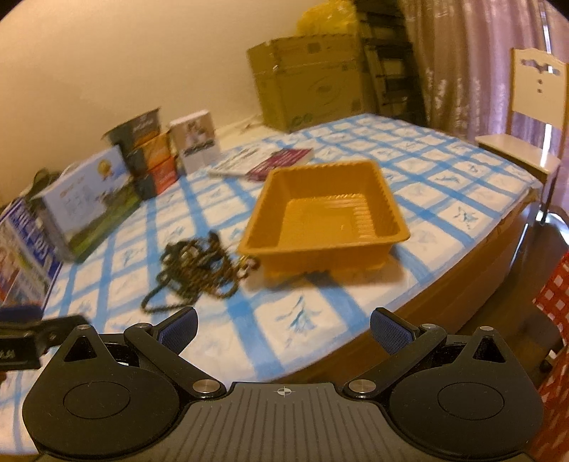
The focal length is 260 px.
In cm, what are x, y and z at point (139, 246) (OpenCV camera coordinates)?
(-31.2, 0.2, 51.0)

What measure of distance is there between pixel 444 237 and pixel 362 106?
92.6 centimetres

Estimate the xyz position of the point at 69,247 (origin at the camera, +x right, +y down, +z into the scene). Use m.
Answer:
(-0.507, 0.005, 0.475)

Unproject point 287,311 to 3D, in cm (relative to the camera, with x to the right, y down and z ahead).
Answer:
(0.2, 7.9, 31.4)

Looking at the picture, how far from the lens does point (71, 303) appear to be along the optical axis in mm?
395

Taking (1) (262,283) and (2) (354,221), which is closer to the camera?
(1) (262,283)

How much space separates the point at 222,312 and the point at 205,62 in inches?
52.39

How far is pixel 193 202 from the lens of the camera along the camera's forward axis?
0.623m

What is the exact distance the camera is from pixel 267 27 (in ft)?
3.613

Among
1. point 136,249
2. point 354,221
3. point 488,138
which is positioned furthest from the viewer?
point 488,138

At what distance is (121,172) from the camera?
61.3 centimetres

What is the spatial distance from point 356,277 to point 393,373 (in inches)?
11.14

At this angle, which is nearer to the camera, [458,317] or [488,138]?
[458,317]

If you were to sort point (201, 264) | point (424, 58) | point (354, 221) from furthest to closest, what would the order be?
point (424, 58)
point (354, 221)
point (201, 264)

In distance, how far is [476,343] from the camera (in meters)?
0.065

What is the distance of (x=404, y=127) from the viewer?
2.788 feet

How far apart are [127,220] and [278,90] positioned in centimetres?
69.7

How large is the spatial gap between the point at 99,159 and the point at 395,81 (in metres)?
1.722

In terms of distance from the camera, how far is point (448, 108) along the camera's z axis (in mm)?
1349

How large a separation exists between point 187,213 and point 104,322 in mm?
315

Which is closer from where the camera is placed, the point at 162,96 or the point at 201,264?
the point at 201,264

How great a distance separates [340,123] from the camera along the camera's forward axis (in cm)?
96.5

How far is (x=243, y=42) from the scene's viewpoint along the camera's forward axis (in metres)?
1.111
